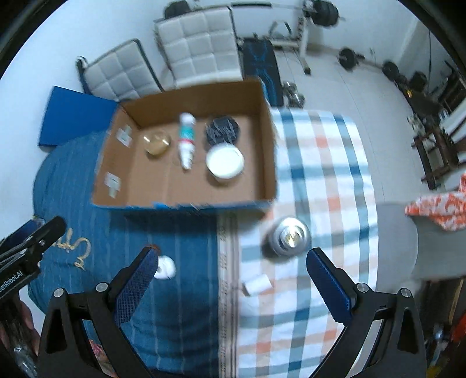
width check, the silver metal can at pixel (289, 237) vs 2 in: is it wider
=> Yes
